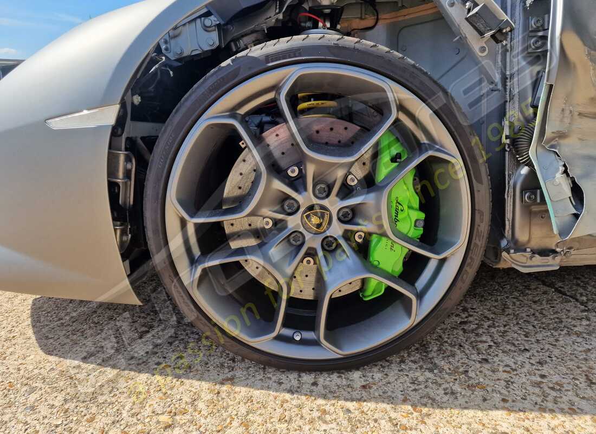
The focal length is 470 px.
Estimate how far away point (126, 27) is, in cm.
86.9
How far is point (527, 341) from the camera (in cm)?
96.5
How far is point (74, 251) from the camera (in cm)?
88.4
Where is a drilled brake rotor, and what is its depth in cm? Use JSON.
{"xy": [282, 164], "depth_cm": 93.5}
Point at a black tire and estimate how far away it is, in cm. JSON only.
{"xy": [292, 57], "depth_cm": 83.8}
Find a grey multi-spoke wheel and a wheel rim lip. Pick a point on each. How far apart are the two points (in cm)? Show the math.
Grey multi-spoke wheel: pixel (316, 202), depth ≈ 88.6 cm
Wheel rim lip: pixel (427, 275), depth ≈ 92.2 cm
Gap across the image ≈ 25.8 cm
Depth gap = 92.2 − 88.6 = 3.6 cm
Distance = √(gap across the image² + depth gap²) = √(25.8² + 3.6²) = 26.0 cm
